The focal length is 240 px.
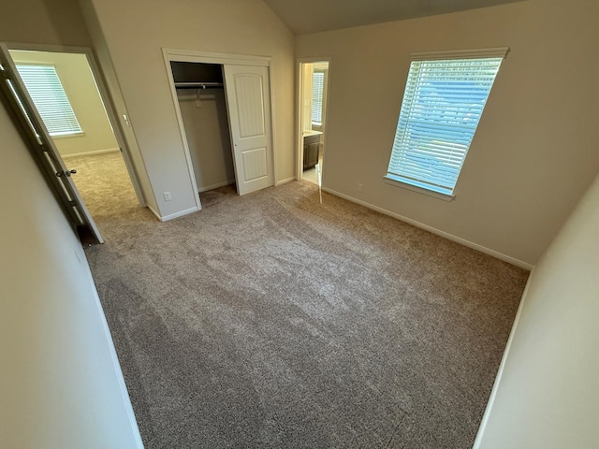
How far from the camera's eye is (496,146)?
2.38 meters

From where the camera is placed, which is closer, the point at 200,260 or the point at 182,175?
the point at 200,260

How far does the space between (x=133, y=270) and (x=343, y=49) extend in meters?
3.71

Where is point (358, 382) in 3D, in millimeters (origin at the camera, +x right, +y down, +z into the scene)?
(399, 1059, 1584)

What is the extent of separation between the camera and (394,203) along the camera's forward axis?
3.41 metres

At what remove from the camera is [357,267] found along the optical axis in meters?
2.56

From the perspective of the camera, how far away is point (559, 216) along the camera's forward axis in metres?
2.22

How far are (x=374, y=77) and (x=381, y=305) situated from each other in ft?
8.94

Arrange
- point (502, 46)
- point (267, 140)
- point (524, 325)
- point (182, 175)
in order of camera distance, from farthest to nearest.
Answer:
point (267, 140), point (182, 175), point (502, 46), point (524, 325)

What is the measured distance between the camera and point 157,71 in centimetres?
271

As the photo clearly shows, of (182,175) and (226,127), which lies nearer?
(182,175)

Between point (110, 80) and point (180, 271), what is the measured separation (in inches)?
94.6

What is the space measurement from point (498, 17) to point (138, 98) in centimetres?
363

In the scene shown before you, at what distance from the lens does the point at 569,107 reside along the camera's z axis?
1.95 metres

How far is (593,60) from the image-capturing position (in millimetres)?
1778

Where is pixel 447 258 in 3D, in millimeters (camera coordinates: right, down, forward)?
(1696, 390, 2695)

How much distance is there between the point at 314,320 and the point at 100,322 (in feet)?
5.37

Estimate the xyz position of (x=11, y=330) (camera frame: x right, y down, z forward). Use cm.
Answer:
(-76, 28, 63)

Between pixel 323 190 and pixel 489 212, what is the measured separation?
244 centimetres

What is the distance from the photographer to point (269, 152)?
4223 millimetres

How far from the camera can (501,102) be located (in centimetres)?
224

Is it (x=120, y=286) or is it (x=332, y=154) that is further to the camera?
(x=332, y=154)

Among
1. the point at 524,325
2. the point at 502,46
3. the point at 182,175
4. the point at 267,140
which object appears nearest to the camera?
the point at 524,325
